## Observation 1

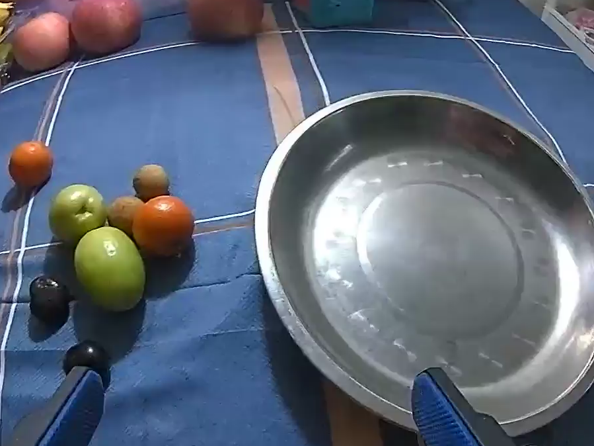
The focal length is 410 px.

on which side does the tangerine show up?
left
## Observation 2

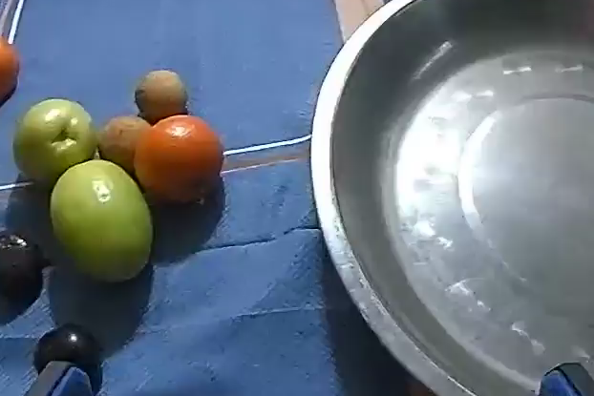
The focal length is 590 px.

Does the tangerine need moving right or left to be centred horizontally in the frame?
right
